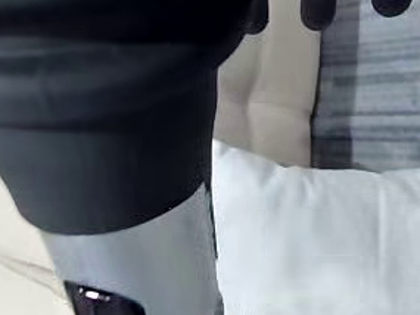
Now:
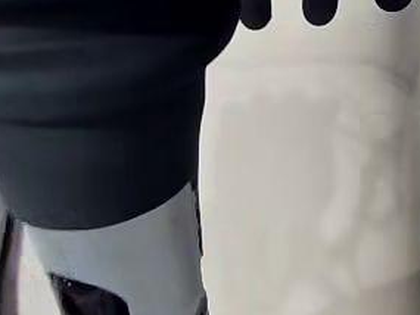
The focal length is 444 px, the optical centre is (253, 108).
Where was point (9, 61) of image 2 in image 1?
on the gripper
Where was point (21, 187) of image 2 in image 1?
on the gripper
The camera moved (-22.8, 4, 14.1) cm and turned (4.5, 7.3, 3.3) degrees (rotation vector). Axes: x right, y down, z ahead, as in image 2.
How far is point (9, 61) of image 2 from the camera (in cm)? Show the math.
Same point in image 1: it moves with the camera, so can't triangulate
Depth ≈ 5.2 cm
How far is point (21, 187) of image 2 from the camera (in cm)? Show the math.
Same point in image 1: it moves with the camera, so can't triangulate
Depth ≈ 6.2 cm
